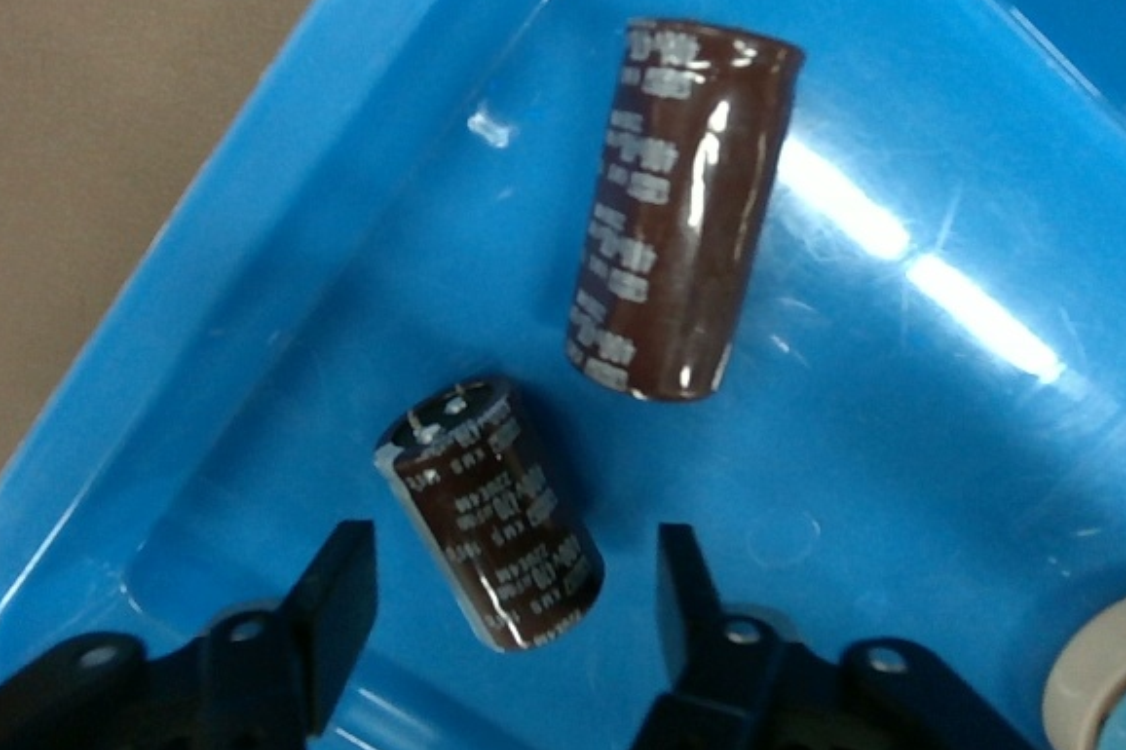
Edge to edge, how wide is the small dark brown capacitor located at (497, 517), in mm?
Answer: Somewhere near 24mm.
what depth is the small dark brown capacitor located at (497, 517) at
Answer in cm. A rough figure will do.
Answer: The depth is 13cm.
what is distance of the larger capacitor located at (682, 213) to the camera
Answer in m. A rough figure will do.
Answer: Its depth is about 0.12m.
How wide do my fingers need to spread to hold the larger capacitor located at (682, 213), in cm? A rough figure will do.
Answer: 3cm
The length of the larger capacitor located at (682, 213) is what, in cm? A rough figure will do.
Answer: I'd say 6cm.
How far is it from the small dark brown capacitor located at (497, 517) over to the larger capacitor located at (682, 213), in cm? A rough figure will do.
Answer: Just about 6cm.
